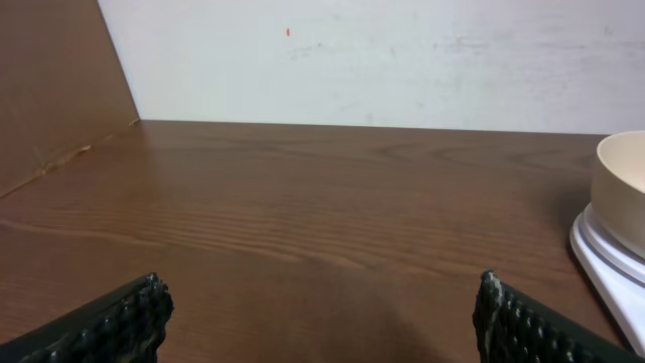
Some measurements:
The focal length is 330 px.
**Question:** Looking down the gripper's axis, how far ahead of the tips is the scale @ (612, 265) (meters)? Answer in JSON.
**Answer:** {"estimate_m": 0.143}

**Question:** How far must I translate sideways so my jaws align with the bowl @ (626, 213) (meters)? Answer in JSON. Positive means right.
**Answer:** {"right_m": 0.229}

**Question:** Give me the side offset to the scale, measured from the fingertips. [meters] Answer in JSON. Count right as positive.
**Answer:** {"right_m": 0.241}

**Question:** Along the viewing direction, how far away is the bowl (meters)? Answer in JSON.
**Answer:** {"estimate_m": 0.246}

